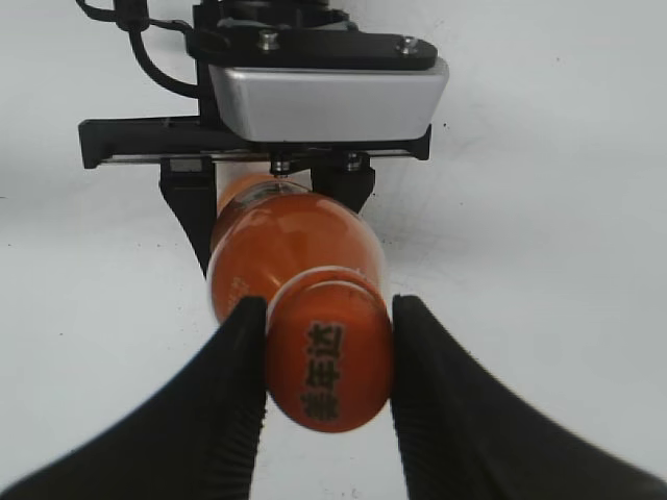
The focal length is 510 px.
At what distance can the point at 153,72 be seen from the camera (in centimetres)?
22.0

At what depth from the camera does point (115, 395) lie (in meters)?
0.331

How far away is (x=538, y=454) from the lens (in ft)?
0.206

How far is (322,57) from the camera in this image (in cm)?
14.9

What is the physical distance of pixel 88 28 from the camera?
0.983ft

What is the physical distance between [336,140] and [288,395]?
8.5 cm

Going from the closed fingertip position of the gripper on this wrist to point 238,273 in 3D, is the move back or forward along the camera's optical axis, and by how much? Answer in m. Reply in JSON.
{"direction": "forward", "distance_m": 0.034}

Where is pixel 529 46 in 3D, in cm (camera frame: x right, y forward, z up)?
(13.7, 36.5, 13.1)

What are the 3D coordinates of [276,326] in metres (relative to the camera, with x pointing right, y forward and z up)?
(-0.013, 0.108, -0.020)

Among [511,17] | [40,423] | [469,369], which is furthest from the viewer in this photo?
[511,17]

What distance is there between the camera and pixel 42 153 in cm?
30.3

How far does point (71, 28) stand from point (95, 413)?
0.773 ft

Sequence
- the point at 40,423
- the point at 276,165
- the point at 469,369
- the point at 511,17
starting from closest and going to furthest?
the point at 469,369, the point at 276,165, the point at 40,423, the point at 511,17

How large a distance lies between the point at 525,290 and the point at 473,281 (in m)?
0.044

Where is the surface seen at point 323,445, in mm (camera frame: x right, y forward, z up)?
(-9, 369, -154)

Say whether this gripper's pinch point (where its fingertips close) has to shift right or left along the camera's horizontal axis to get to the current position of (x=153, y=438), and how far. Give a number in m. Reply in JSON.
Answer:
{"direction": "left", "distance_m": 0.023}

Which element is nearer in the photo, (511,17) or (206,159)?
(206,159)

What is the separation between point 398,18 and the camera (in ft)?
1.120

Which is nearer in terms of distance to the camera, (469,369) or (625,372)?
(469,369)

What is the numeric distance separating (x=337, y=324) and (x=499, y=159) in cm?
30.0

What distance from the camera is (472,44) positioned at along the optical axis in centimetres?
35.5

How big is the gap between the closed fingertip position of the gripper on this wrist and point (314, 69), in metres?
0.078

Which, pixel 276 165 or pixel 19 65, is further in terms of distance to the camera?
pixel 19 65

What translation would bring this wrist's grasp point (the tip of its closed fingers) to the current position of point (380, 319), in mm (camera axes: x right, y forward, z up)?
(11, -13, 7)

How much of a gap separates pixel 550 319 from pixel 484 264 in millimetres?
73

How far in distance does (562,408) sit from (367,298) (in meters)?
0.367

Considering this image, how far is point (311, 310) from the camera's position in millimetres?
105
